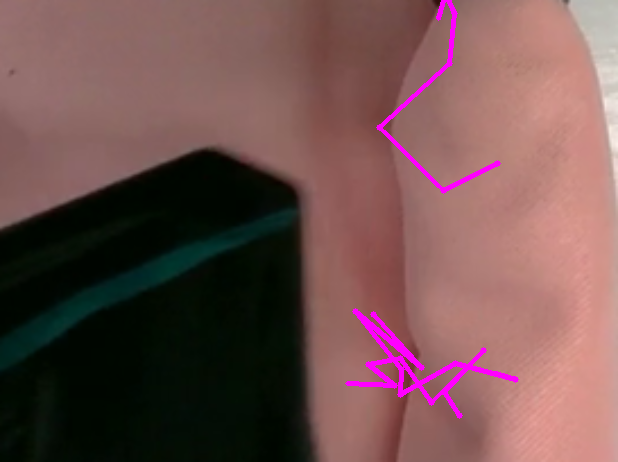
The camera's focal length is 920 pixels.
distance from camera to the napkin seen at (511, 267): 5.1 inches.
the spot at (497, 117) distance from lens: 5.1 inches.
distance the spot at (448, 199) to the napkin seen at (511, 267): 0.6 inches.
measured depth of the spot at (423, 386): 5.6 inches.
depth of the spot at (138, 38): 6.2 inches.
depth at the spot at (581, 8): 5.8 inches.
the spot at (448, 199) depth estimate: 5.4 inches.
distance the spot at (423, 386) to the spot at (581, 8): 2.7 inches.
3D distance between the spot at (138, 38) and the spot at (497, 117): 2.5 inches.
